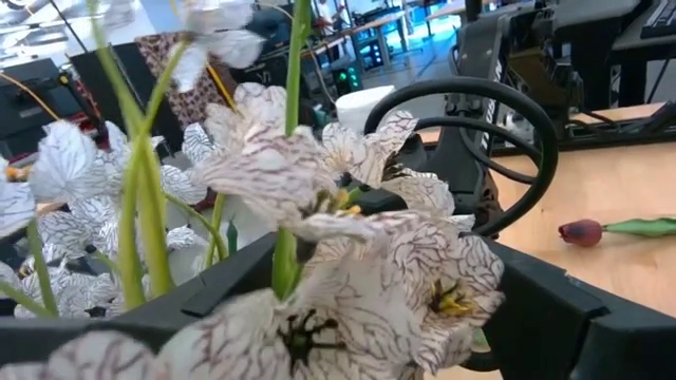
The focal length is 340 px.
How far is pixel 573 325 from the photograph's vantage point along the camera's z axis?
6.1 centimetres

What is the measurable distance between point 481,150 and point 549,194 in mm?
316

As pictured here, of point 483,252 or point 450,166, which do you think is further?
point 450,166

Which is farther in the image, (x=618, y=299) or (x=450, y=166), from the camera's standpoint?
(x=450, y=166)

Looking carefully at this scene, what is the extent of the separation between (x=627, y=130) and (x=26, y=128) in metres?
2.913

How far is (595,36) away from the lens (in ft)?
3.074

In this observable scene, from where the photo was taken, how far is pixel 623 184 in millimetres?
506

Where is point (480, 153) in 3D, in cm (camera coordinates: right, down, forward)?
(11.9, -3.4, 29.2)

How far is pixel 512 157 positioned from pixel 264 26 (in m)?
4.029

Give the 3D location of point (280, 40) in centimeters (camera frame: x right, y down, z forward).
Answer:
(-72.3, -183.1, 408.1)

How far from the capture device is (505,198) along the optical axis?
1.845ft

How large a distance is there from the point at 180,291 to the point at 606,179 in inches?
25.32

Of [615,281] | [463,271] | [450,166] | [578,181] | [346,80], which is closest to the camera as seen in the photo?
[463,271]

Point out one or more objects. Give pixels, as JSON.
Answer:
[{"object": "blossoms", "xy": [317, 201]}]

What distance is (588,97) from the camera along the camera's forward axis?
1.004 meters

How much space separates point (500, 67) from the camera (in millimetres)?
334

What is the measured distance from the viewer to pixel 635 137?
583mm

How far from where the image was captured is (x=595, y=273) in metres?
0.388
